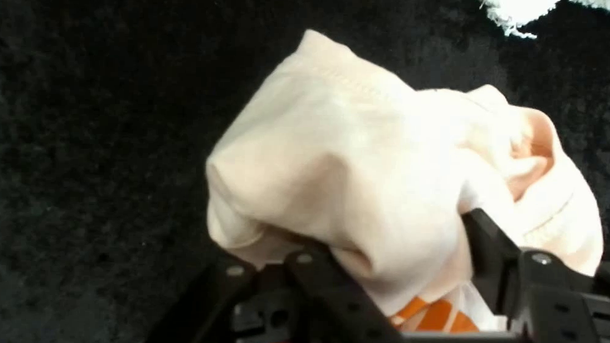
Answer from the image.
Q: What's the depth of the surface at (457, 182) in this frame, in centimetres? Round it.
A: Around 14 centimetres.
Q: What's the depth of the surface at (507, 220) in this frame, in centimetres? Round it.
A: Around 16 centimetres.
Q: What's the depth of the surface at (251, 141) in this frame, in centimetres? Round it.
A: Around 13 centimetres.
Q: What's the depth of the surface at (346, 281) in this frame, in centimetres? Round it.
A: Around 11 centimetres.
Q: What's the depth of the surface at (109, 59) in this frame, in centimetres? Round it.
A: Around 19 centimetres.
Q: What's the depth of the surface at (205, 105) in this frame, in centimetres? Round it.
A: Around 20 centimetres.
